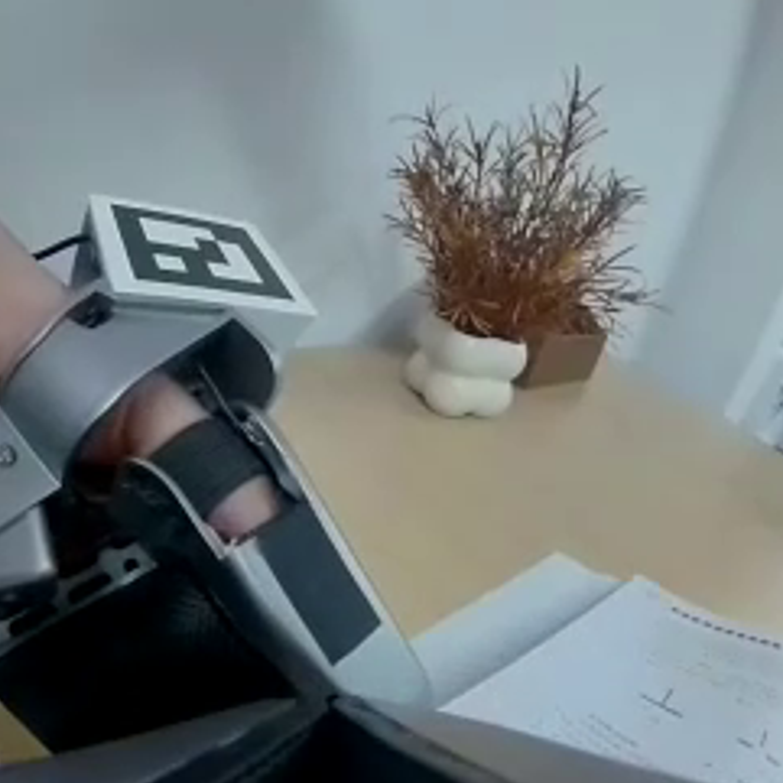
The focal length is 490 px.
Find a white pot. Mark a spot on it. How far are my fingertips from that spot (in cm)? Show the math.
Where the fingertips would meet: at (308, 691), depth ≈ 10.7 cm
White pot: at (459, 375), depth ≈ 43.6 cm
Ahead = object depth - fingertip depth = 43.6 - 10.7 = 32.9 cm
Right of the fingertips ≈ 11.7 cm
Down from the fingertips ≈ -13.1 cm
Total distance = √(ahead² + right² + down²) = √(32.9² + 11.7² + (-13.1)²) = 37.3 cm
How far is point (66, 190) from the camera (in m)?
0.331
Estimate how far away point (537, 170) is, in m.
0.343
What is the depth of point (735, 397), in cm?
111.1
